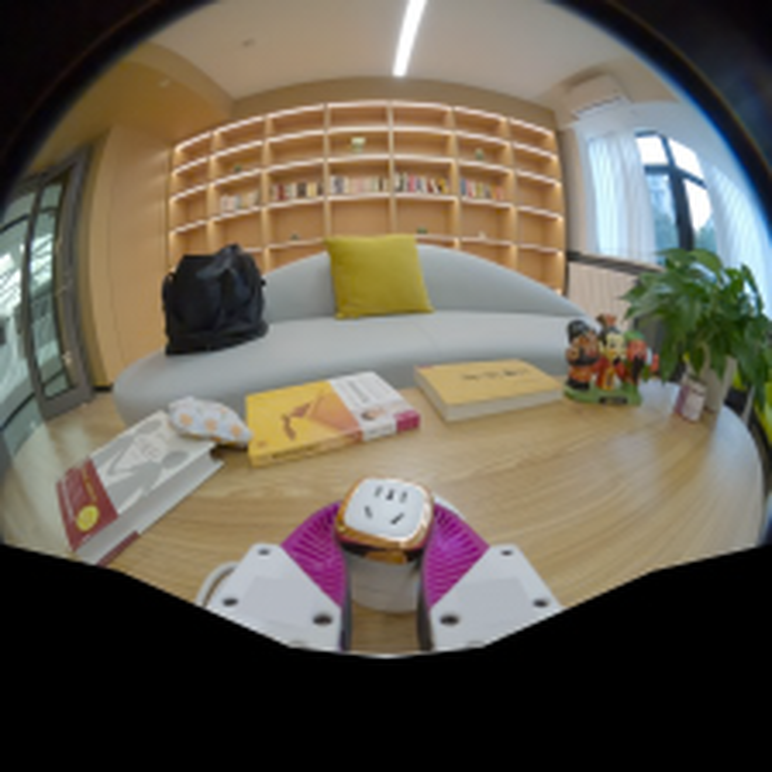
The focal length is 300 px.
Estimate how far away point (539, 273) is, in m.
2.817
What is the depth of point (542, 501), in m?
0.234
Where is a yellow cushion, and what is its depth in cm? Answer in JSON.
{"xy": [380, 277], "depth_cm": 116.1}
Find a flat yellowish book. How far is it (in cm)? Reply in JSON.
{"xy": [491, 387], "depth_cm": 40.0}
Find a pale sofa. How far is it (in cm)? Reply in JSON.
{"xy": [484, 332], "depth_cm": 97.0}
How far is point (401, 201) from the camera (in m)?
2.365
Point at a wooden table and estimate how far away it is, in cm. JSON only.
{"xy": [587, 466], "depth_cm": 26.7}
